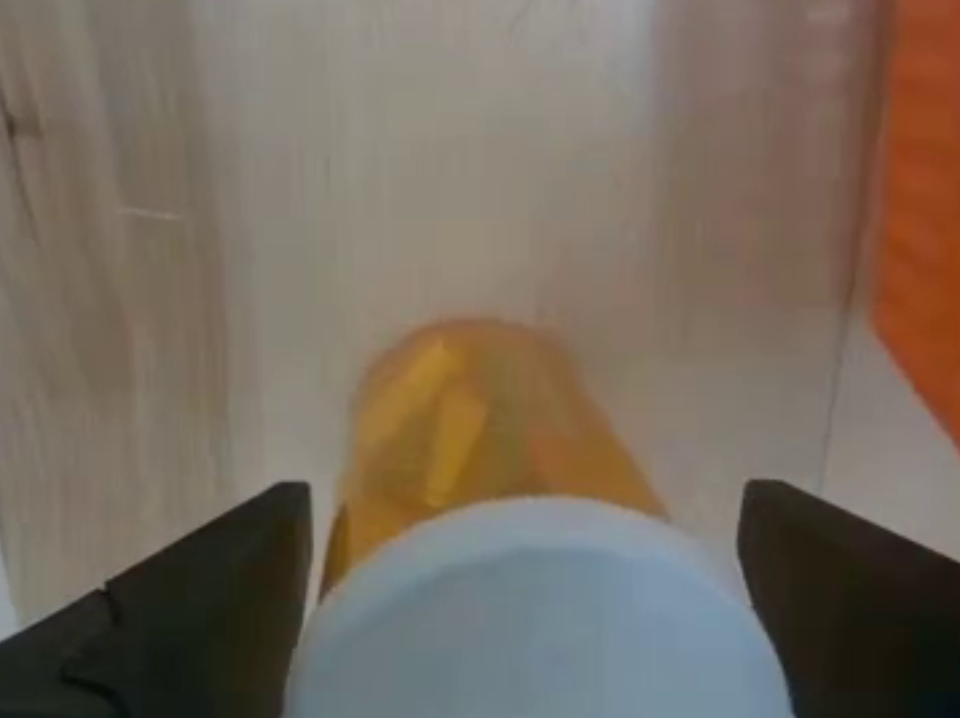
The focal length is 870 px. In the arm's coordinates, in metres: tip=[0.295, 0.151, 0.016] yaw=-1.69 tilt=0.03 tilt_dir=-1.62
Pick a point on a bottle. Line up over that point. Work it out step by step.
Bottle: at (508, 580)
Going straight down, the gripper lands at: (530, 510)
Gap right in the picture ≈ -0.007 m
Gap up in the picture ≈ 0.015 m (measured parallel to the ground, though from here the point appears below the landing spot)
Picture right, in the arm's axes = (cos(yaw), sin(yaw)) = (cos(-1.69), sin(-1.69)) = (-0.119, -0.993)
Picture up, in the arm's axes = (-sin(yaw), cos(yaw)) = (0.993, -0.119)
Move = gap right × picture right + gap up × picture up = -0.007 × (-0.119, -0.993) + 0.015 × (0.993, -0.119) = (0.016, 0.005) m
Target = tip + move = (0.295, 0.151) + (0.016, 0.005) = (0.311, 0.156) m
Length of the move = √(0.016² + 0.005²) = 0.017 m
Lined up before moving (within 0.02 m)? 0.017 < 0.02, so yes
